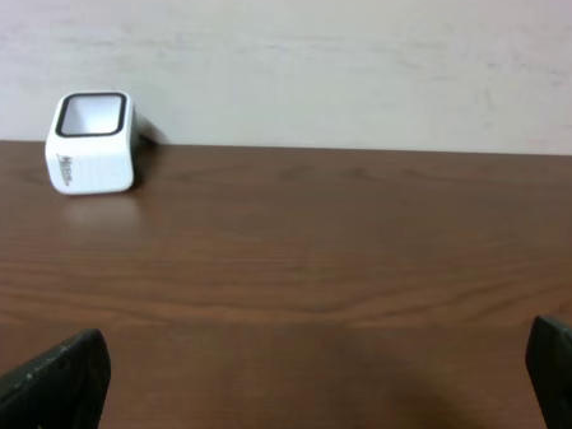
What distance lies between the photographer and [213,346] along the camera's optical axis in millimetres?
301

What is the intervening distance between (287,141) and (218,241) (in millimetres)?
250

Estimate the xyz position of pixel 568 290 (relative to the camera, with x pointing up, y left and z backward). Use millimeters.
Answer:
(-67, -249, -347)

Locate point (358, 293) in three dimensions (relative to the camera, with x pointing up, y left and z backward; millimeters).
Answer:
(-67, -62, -347)

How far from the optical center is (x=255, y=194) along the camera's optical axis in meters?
0.492

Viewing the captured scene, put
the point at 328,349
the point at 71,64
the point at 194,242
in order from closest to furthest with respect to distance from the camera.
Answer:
the point at 328,349, the point at 194,242, the point at 71,64

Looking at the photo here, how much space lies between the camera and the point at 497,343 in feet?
0.985

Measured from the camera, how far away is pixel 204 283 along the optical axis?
0.360m

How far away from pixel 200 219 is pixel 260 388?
0.715 feet

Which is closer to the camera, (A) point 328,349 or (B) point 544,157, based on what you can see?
(A) point 328,349

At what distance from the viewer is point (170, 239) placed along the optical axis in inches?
16.29

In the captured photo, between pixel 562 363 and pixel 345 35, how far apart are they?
522mm

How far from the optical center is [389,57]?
0.542 meters

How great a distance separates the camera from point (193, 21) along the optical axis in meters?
0.532

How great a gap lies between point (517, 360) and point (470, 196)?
0.807 feet

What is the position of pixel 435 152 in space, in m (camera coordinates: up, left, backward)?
(0.093, -0.222, -0.600)

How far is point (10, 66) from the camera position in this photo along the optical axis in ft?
1.885

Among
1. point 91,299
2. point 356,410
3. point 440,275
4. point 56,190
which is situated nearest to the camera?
point 356,410

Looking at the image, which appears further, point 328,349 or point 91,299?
point 91,299

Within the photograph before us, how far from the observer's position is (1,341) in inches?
12.10

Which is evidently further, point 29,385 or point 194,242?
point 194,242

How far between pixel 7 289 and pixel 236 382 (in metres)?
0.218

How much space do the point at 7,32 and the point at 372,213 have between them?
52.3 cm
